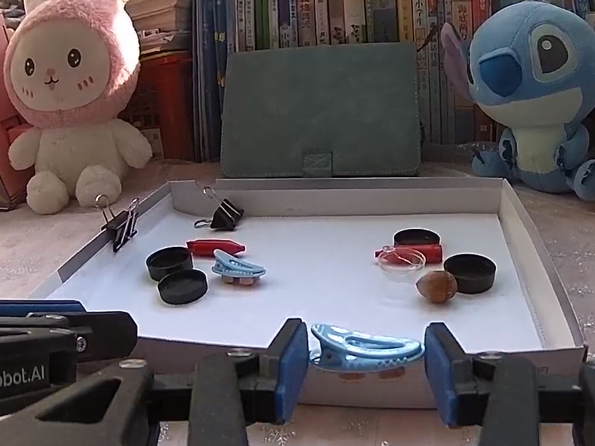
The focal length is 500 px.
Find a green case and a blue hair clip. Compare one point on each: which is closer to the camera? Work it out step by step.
Green case: at (324, 108), depth ≈ 51.7 cm
Blue hair clip: at (232, 270), depth ≈ 31.5 cm
Depths: 31.5 < 51.7
Closer to the camera: blue hair clip
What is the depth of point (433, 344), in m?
0.12
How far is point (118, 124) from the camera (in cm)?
49.8
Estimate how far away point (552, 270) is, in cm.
26.8
